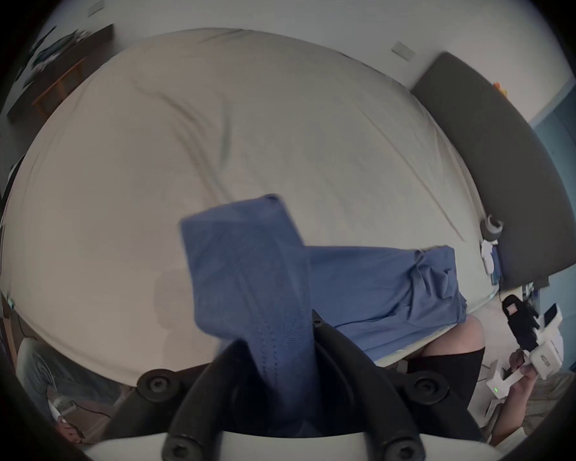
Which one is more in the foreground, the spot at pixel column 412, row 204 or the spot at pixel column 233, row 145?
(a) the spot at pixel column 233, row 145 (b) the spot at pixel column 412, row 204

a

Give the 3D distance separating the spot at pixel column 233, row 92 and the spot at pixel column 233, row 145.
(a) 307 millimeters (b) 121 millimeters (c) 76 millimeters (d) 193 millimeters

d

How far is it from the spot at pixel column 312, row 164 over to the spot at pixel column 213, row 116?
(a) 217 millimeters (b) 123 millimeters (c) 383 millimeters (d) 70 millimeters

a

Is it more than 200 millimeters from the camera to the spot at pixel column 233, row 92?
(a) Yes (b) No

a

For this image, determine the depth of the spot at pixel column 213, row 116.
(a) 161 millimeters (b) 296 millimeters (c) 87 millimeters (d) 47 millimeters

b

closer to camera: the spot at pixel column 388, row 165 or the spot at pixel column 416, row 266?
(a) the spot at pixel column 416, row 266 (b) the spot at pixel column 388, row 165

a

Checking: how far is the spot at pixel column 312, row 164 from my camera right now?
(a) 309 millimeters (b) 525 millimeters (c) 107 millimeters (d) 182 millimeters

a

